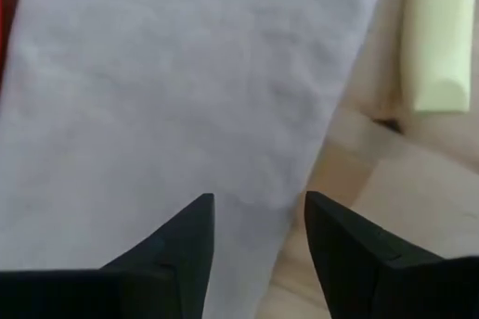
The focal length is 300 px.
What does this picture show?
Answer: Two dark gripper fingers are over a pale sheet of cloth or paper on a light wooden surface, with a pale yellow-green object at the upper right.
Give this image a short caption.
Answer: Gripper above a pale sheet on wood
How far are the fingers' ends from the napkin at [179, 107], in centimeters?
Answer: 4.8
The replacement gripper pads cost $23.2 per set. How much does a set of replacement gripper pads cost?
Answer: A set of replacement gripper pads costs $23.2.
